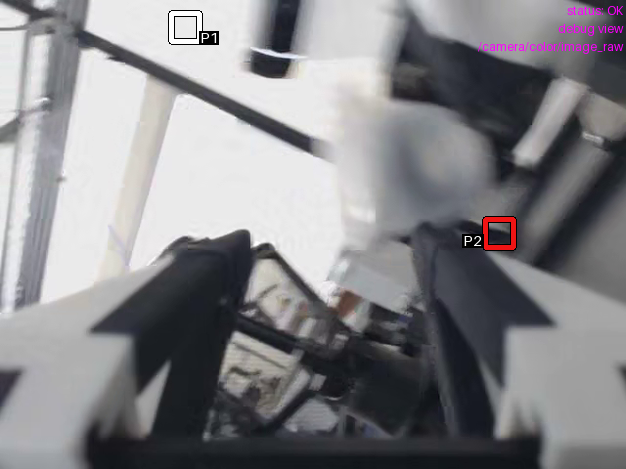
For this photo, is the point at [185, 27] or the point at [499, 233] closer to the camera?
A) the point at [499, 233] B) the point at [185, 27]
A
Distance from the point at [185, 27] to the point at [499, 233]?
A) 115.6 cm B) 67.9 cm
B
